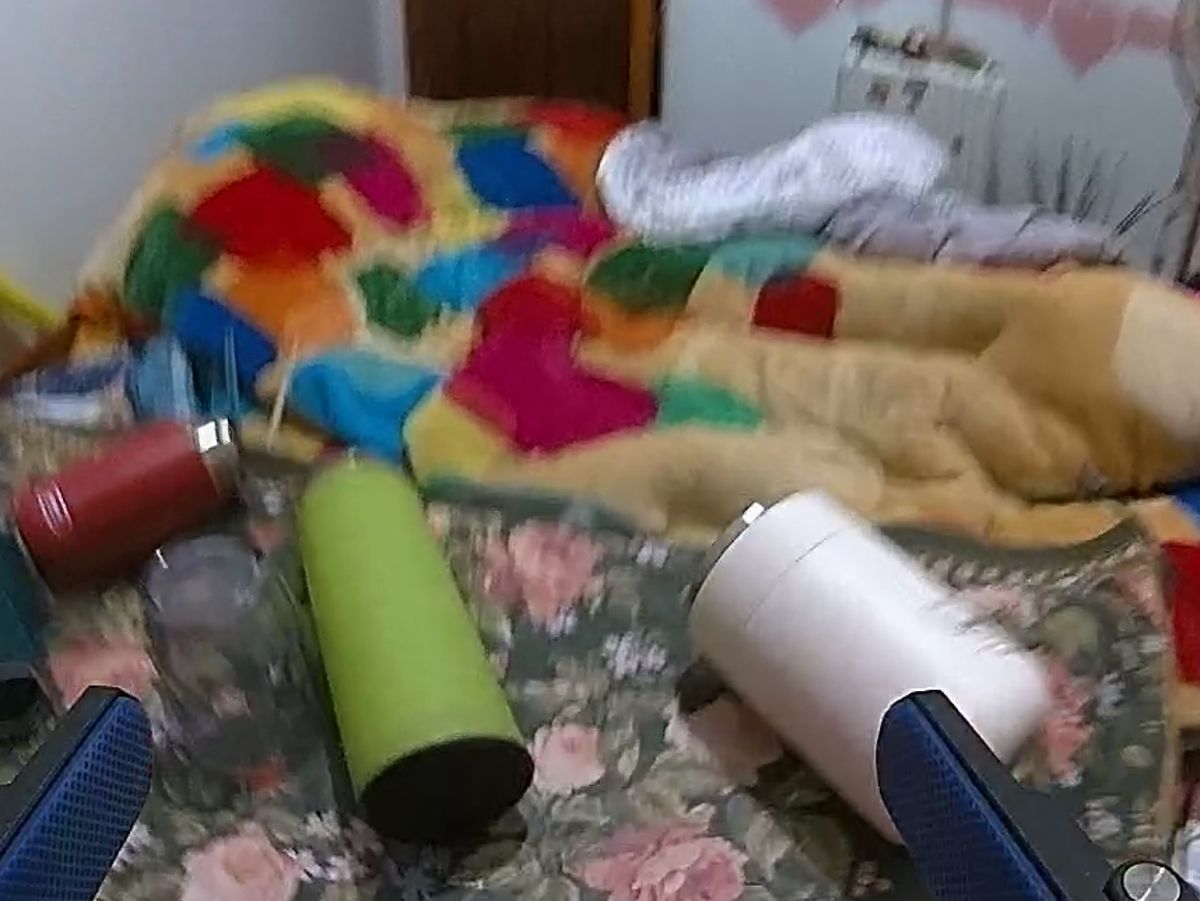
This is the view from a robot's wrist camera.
In the real scene, the red bottle located at (101, 514) and the long green cup located at (428, 729) are separated by 9.2 inches, point to point.
Between the red bottle and the long green cup, the one more in the foreground is the long green cup.
The long green cup is roughly 2.4 inches across.
